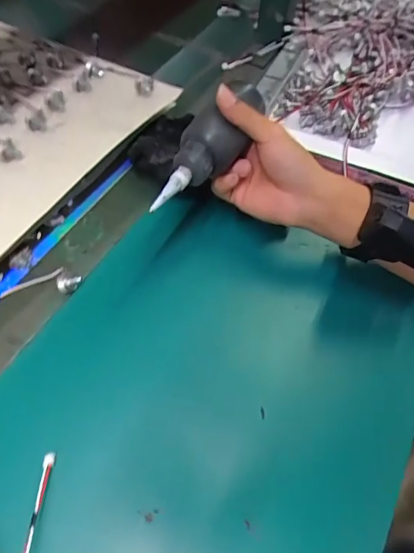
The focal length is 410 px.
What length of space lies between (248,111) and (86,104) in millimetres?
207

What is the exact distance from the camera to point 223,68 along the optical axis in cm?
57.0

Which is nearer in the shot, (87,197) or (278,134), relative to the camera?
(278,134)

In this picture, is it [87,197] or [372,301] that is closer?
[372,301]

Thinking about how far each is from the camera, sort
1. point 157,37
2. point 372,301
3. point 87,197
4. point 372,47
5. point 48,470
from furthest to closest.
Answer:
point 157,37
point 372,47
point 87,197
point 372,301
point 48,470

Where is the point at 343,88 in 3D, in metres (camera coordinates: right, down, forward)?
(0.162, -0.222, 0.490)

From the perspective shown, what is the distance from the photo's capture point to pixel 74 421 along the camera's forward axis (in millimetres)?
346

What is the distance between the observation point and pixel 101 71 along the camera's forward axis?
49.2 centimetres

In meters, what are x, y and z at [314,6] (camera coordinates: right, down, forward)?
(0.149, -0.376, 0.577)

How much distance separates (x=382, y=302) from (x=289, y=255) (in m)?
0.098

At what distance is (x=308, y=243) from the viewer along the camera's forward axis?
41.3cm

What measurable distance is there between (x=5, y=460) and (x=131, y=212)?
246 millimetres

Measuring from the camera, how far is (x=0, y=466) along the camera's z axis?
0.999 feet

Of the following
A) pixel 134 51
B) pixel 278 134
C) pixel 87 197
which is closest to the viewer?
pixel 278 134

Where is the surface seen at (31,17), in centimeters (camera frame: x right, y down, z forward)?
(-31.1, -45.8, 73.4)

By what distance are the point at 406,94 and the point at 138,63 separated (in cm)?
45.4

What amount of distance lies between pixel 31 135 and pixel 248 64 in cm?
30.6

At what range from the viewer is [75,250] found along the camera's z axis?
1.302 feet

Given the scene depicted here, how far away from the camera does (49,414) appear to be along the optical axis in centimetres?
33.9

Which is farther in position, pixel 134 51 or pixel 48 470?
pixel 134 51

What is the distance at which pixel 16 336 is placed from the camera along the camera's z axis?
0.351 m

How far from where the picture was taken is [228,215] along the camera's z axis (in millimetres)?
398

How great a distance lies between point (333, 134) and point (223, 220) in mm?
192
